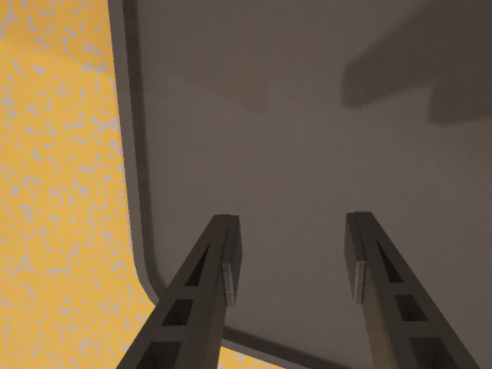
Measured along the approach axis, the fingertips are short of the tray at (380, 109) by 0.055 meters.
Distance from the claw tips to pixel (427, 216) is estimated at 0.079 meters.
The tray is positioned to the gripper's right.
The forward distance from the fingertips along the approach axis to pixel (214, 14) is 0.076 meters.
